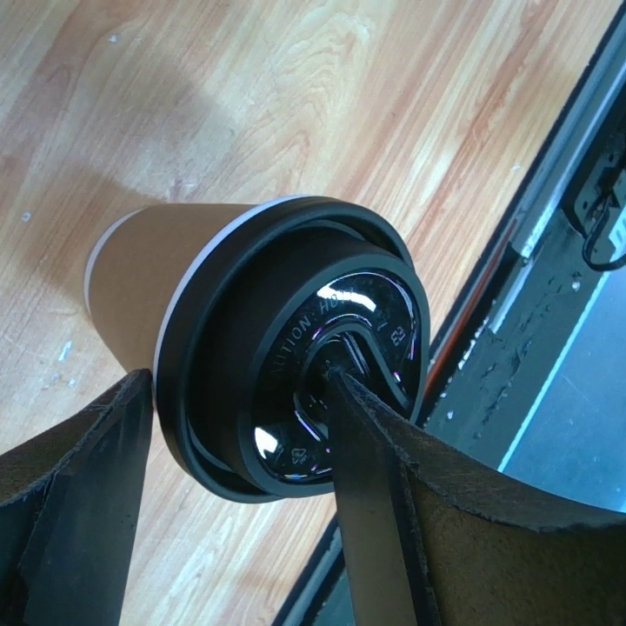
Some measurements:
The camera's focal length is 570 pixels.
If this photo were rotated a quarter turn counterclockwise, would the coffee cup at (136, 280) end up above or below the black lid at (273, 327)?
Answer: below
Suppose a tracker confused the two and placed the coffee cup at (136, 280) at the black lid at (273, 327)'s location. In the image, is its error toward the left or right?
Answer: right
